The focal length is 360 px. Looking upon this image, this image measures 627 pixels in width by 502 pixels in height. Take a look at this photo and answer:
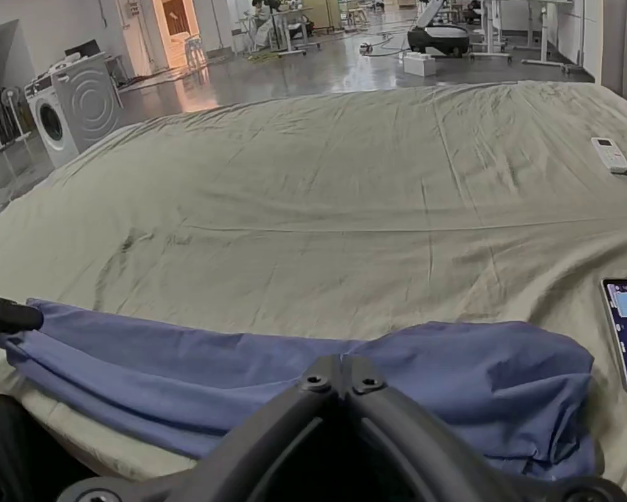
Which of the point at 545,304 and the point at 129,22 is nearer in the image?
the point at 545,304

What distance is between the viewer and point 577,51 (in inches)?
94.59

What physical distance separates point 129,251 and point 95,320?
175 mm

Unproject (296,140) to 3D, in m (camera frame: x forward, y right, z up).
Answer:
(0.804, -0.042, 0.256)

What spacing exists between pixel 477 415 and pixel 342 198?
41.3 centimetres

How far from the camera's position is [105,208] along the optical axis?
720mm

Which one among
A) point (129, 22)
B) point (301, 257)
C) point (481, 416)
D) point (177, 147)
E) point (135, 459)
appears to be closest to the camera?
point (481, 416)

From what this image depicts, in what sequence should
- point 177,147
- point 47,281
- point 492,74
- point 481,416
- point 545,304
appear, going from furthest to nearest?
point 492,74 > point 177,147 > point 47,281 > point 545,304 > point 481,416

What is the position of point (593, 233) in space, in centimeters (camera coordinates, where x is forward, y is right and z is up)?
(38.7, 38.3, 1.2)

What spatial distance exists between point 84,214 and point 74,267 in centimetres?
22.8

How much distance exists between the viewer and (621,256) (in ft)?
1.129

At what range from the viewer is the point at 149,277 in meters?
0.500

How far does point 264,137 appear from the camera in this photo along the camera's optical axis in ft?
2.835

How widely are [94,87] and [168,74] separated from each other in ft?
14.521

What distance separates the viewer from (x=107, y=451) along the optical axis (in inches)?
11.59

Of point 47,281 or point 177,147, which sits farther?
point 177,147

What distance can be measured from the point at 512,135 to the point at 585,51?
3.037 m

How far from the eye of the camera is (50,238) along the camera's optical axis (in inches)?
26.19

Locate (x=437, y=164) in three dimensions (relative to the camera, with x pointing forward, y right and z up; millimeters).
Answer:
(605, 225, 156)

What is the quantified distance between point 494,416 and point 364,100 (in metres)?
0.942

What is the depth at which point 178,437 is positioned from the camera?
10.95 inches

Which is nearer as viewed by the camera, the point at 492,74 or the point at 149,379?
the point at 149,379

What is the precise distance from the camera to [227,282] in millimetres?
465
